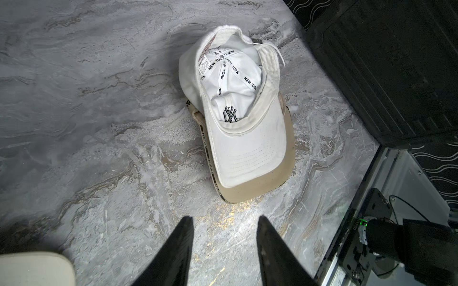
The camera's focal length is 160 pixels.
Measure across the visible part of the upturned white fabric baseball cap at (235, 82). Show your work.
True span ≈ 23.2 cm
Endpoints: (214, 29), (271, 170)
Apparent span = √((271 − 214)² + (170 − 29)²) = 152 px
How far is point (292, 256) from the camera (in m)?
0.065
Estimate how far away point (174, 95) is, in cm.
28.7
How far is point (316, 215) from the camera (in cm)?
33.1
